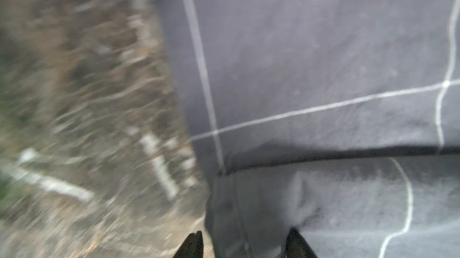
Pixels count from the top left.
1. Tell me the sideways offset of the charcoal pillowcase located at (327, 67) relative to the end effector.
Right 3.1 centimetres
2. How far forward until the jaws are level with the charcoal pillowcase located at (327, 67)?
Roughly 1.3 centimetres
